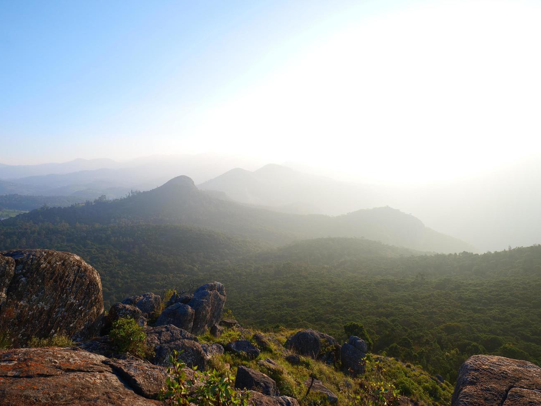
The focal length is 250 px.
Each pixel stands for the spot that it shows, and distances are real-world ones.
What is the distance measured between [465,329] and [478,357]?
31266 mm

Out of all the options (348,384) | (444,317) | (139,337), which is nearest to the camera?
(139,337)

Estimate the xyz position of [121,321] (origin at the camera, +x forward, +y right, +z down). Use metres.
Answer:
(8.67, -5.24, 4.18)

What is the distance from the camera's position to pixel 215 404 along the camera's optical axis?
4082 millimetres

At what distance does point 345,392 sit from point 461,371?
267 inches

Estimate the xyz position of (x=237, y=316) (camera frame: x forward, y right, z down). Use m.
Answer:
(44.05, -5.92, 20.18)

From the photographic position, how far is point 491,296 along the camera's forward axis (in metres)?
41.1

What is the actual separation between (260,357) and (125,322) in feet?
30.2

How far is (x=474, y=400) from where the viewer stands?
6631 mm

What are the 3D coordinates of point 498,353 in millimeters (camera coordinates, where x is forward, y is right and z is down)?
(25746, 23189, 15377)

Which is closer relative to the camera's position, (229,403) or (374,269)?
(229,403)

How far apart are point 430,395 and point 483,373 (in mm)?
14293

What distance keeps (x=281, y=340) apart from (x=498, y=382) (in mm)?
18351

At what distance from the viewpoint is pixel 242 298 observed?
56.9 m

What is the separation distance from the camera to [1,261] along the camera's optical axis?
8.54 meters

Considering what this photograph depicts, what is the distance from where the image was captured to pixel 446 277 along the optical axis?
5548 cm

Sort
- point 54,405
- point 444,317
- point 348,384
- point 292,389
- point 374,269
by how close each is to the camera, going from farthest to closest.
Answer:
1. point 374,269
2. point 444,317
3. point 348,384
4. point 292,389
5. point 54,405

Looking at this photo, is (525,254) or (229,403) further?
(525,254)

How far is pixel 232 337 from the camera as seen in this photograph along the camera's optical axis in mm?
18463

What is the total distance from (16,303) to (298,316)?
37.4 meters

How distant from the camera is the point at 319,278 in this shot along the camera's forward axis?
6672cm

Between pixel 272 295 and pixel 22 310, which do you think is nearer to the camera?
pixel 22 310

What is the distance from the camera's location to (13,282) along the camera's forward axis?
28.6ft
